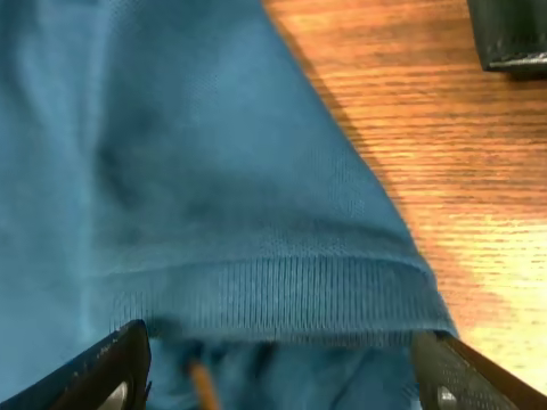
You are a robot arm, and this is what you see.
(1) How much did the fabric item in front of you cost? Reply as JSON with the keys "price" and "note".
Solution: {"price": null, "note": "The photo doesn't show what it cost, so I can't tell."}
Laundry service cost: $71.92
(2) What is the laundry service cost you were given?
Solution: $71.92
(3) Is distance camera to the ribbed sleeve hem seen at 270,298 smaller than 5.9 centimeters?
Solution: no
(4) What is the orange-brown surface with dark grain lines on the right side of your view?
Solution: A wooden surface, like a tabletop
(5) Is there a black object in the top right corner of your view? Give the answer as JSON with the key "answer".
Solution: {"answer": "yes"}
